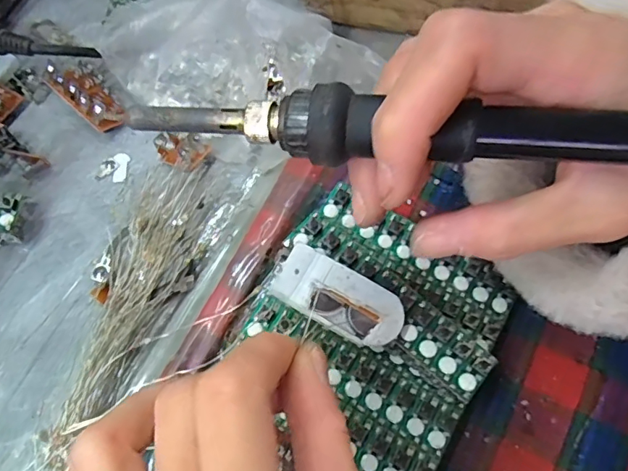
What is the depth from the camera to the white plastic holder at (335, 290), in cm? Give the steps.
Edges: (281, 264), (399, 334)
Real span parallel to the image plane ≈ 5.4 cm
Span in pixels = √((399 - 281)² + (334 - 264)²) = 137 px
Focal length ≈ 500 px
Distance from the camera = focal length × real span / span in pixels = 500 × 5.4 / 137 = 19.7 cm
